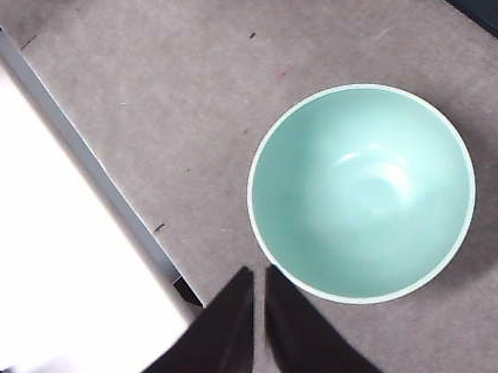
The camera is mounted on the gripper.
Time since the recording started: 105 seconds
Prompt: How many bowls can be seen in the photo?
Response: There is one bowl.

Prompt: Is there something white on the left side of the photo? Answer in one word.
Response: Yes

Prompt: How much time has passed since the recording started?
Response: 105 seconds have passed since the recording started.

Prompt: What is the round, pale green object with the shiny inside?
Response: It is a bowl.

Prompt: Ignore everything else; how wide is the bowl seen at (x=362, y=192) in cm?
Response: That'd be about 11.5 centimeters.

